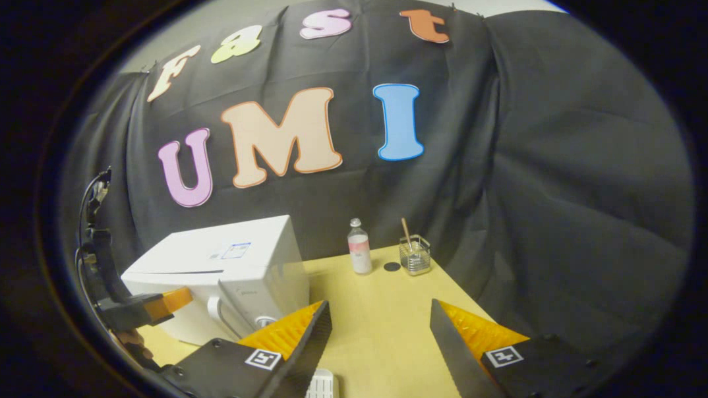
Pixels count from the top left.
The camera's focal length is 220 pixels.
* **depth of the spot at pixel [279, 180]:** 65.3 centimetres
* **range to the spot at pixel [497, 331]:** 6.9 centimetres
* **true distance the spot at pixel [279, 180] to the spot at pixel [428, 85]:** 62.1 centimetres
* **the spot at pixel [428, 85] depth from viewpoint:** 61.2 centimetres
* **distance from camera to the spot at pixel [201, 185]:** 62.5 centimetres
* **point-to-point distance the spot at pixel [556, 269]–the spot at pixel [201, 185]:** 133.4 centimetres
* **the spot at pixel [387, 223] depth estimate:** 73.5 centimetres
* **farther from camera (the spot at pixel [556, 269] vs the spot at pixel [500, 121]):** the spot at pixel [500, 121]
